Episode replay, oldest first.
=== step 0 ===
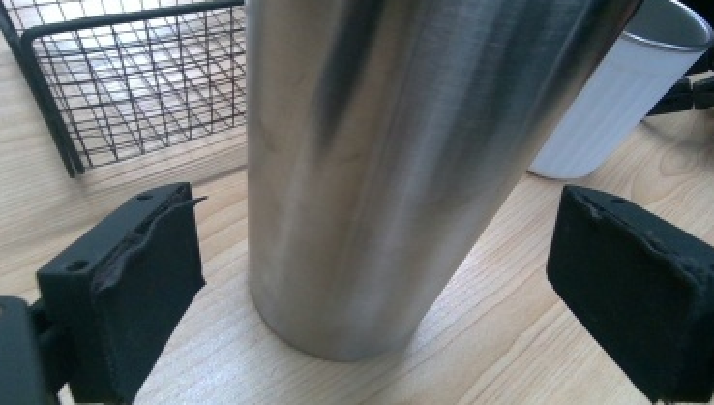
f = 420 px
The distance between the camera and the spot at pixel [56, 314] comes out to 6.2 centimeters.
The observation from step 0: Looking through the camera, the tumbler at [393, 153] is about 9.3 centimeters away.
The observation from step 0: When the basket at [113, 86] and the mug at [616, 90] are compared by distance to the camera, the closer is the mug.
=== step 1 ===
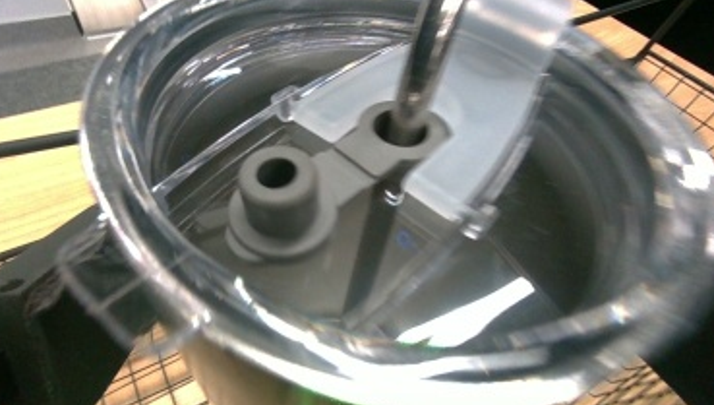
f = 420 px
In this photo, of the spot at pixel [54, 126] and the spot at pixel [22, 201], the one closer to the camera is the spot at pixel [22, 201].
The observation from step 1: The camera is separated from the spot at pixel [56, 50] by 135.1 centimeters.
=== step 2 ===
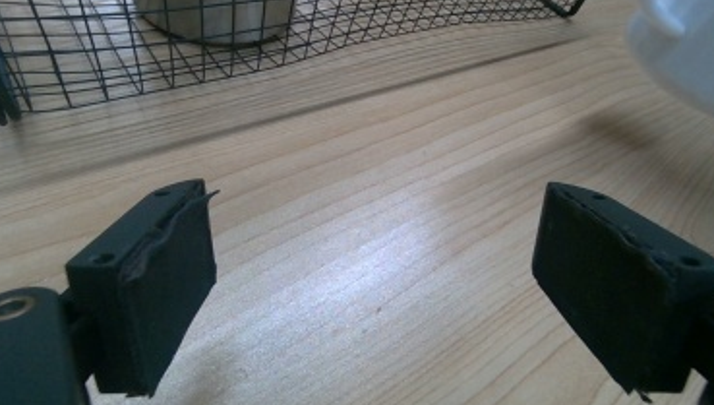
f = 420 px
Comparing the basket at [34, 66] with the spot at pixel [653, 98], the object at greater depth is the spot at pixel [653, 98].
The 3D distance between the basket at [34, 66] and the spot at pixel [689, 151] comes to 34.9 centimeters.
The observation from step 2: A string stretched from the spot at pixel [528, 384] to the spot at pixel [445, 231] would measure 6.4 centimeters.
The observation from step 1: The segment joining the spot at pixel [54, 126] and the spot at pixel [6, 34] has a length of 148.6 centimeters.
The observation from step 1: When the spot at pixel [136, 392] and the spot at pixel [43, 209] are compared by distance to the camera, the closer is the spot at pixel [136, 392].
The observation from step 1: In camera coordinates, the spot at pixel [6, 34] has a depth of 133.0 centimeters.
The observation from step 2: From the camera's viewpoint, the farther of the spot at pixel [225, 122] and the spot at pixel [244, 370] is the spot at pixel [225, 122].
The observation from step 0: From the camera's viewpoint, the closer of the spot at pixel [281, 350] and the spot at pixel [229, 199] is the spot at pixel [281, 350].
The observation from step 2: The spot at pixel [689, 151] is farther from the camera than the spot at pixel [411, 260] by 9.2 centimeters.
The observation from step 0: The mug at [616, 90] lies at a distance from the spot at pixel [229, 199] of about 21.6 centimeters.
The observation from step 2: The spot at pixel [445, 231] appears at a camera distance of 17.5 centimeters.
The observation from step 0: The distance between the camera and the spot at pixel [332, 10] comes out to 7.5 centimeters.
